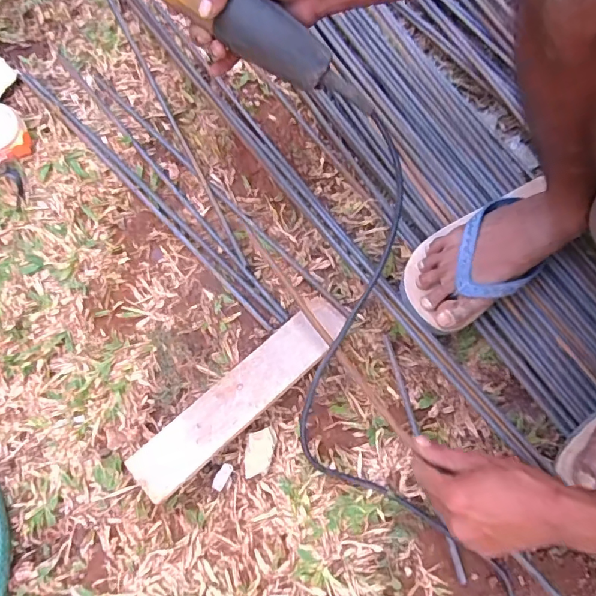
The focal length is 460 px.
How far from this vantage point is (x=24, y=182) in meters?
0.60

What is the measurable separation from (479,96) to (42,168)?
0.66 metres

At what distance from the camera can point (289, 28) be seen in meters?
0.42

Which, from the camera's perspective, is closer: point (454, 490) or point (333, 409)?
point (454, 490)

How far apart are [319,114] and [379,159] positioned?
11.7cm

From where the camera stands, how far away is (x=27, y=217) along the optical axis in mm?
589

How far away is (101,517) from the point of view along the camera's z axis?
51.6 cm

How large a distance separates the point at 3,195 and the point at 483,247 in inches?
23.67

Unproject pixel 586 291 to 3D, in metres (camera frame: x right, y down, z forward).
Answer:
(0.339, -0.009, 0.555)

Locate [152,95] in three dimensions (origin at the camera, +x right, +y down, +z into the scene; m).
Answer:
(-0.209, -0.290, 0.653)

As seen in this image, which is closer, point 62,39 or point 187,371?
point 187,371

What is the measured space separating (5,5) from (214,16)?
500 mm

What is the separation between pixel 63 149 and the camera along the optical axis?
0.62 meters

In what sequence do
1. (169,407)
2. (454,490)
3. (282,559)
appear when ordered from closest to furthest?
(454,490)
(282,559)
(169,407)

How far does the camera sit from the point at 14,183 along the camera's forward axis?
0.59m

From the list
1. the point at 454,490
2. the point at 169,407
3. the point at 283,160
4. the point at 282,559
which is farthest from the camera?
the point at 283,160

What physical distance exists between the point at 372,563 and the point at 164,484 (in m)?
0.23

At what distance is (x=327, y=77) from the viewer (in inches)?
16.97

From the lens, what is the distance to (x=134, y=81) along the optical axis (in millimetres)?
656

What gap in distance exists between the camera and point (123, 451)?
53.3 cm

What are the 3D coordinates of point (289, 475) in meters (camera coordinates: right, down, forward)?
(-0.011, 0.194, 0.510)

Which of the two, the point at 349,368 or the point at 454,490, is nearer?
the point at 454,490
